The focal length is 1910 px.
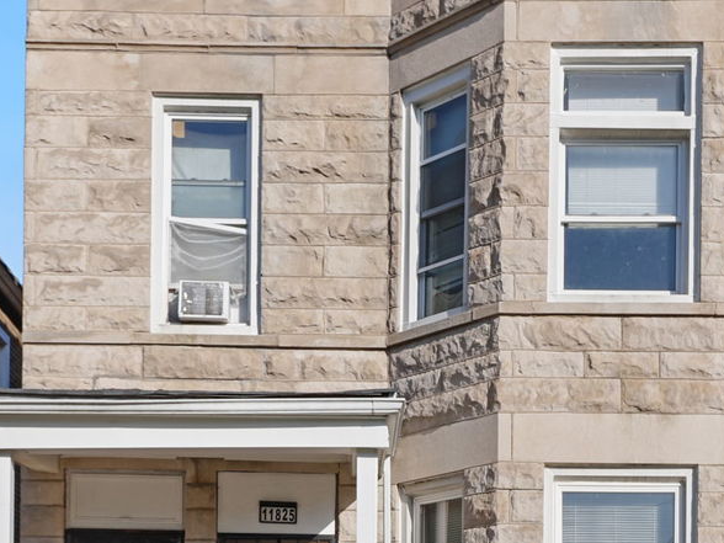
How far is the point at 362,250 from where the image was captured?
15.7 metres

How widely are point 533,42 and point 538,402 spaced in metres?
2.80

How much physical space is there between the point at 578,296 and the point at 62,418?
13.2ft

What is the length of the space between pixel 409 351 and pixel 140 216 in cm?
249

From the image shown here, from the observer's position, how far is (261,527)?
50.4 feet

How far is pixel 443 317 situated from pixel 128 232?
2731mm

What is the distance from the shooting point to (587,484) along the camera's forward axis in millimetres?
14404

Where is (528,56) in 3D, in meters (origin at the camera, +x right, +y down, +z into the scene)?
(1.29, -1.66, 14.88)

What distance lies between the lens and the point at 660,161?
1491 cm

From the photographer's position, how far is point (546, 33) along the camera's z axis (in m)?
14.9

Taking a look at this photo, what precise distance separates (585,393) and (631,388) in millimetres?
346

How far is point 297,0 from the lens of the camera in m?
16.0

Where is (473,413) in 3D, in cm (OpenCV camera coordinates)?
(86, 109, 1465)

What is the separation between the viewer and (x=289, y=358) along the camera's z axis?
15.5m

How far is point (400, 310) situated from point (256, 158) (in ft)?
5.80

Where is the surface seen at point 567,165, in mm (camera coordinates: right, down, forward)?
(1598, -821, 14935)

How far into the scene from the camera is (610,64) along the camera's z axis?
15.0m

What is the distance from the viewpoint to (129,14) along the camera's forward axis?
629 inches
